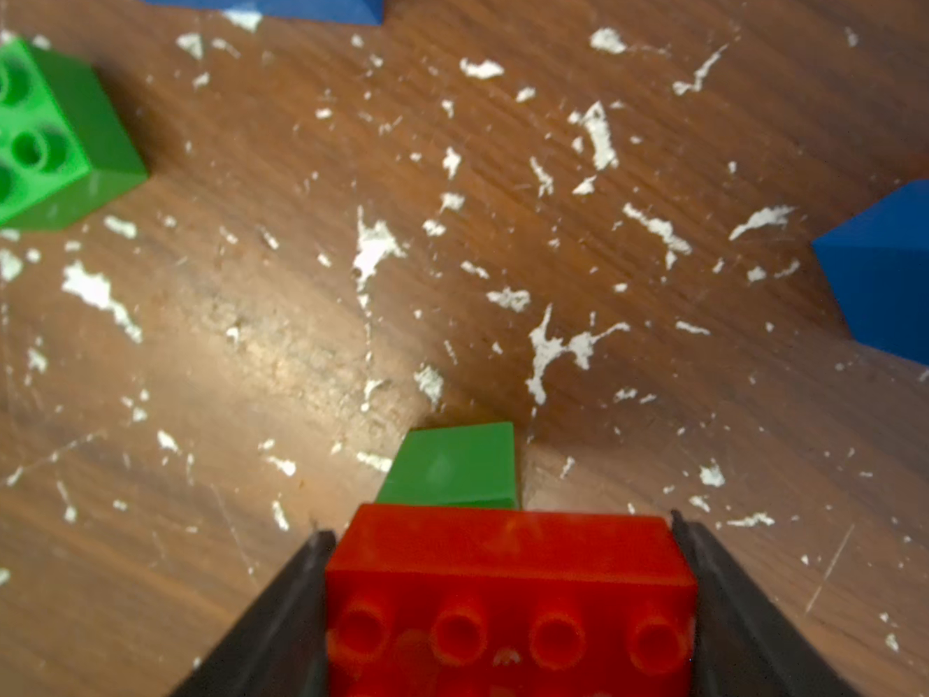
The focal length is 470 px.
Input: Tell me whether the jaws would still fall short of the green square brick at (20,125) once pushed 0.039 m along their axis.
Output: Yes
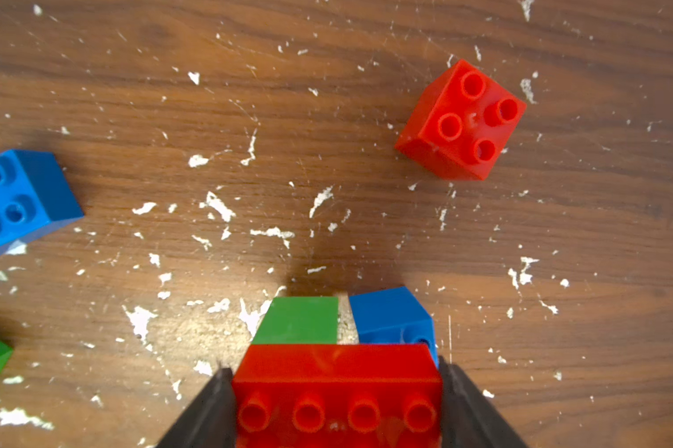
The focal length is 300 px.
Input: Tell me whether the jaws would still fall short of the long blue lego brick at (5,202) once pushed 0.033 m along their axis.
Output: Yes
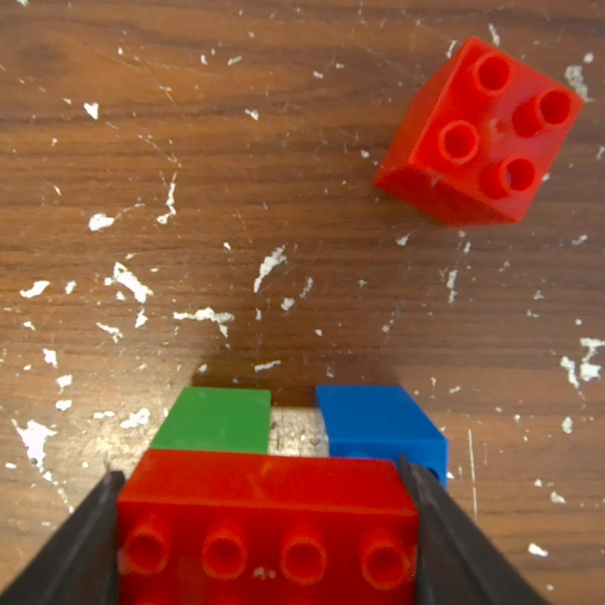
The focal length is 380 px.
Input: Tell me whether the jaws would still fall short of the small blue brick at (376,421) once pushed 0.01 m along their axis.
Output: Yes
